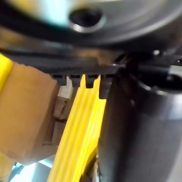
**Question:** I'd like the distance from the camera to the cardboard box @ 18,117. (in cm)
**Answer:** around 49.8 cm

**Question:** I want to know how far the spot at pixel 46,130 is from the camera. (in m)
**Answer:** around 0.488 m

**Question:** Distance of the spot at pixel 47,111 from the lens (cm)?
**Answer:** around 47.9 cm

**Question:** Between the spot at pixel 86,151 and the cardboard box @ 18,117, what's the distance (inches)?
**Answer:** around 17.1 in

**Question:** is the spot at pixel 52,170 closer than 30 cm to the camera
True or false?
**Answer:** true

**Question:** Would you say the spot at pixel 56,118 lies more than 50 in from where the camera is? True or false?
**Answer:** false

